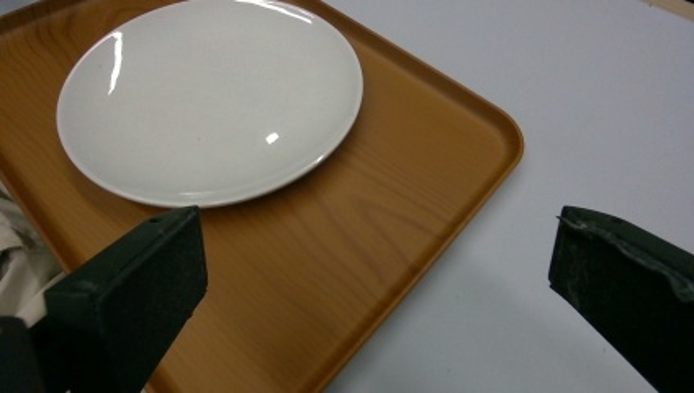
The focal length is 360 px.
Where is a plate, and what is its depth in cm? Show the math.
Pixel: (213, 99)
Opposite edges: (58, 103), (360, 103)
Apparent size = 360 - 58 = 302 px
True size ~ 20.2 cm
Depth = focal length * true size / apparent size = 360 * 20.2 / 302 = 24.1 cm
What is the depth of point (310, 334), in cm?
18.4
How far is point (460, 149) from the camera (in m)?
0.247
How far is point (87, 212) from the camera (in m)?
0.217
